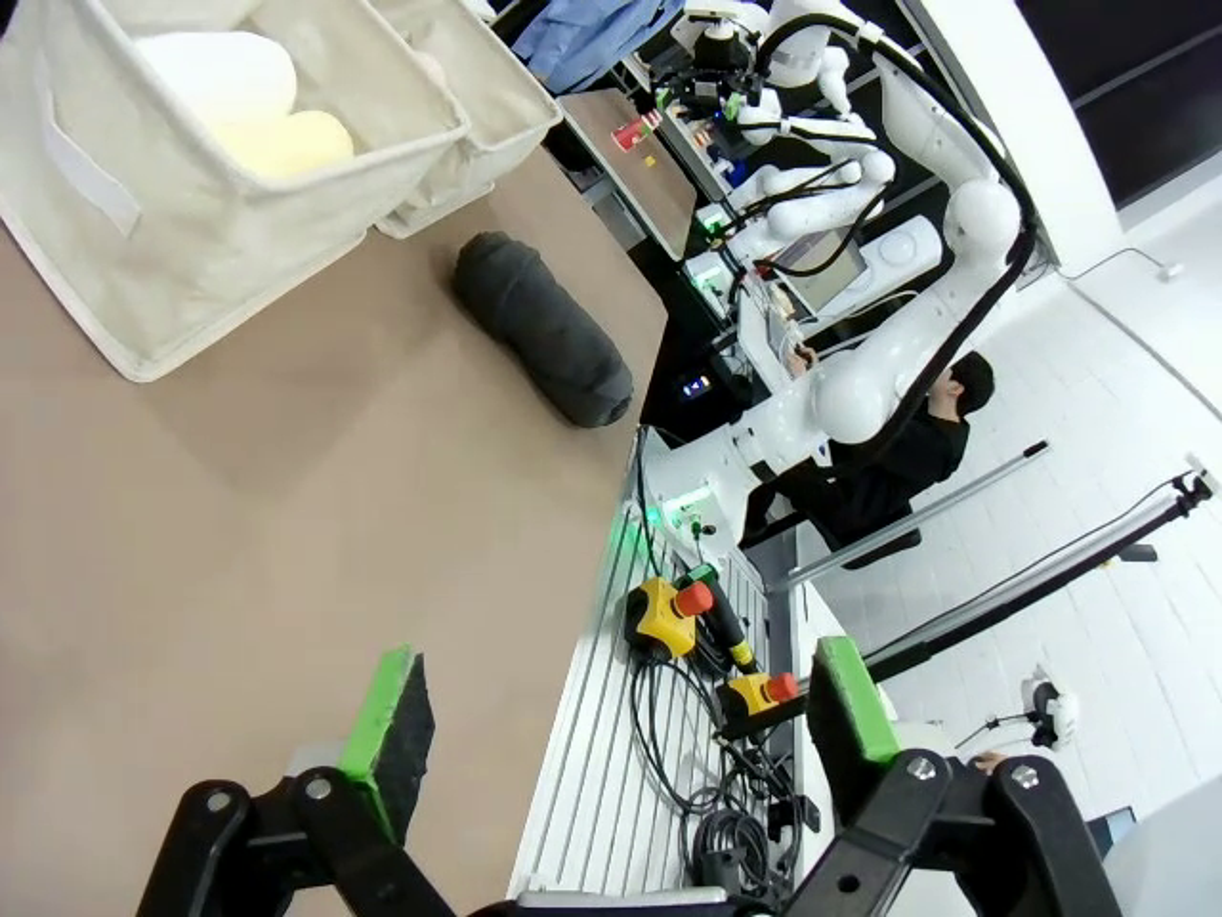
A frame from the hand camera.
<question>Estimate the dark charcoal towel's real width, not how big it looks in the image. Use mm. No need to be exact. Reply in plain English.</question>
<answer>I'd put it at 69mm.</answer>
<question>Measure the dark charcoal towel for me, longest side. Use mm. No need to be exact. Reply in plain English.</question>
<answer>214mm, roughly.</answer>
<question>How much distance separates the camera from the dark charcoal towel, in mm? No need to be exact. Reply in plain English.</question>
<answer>It's about 581mm away.</answer>
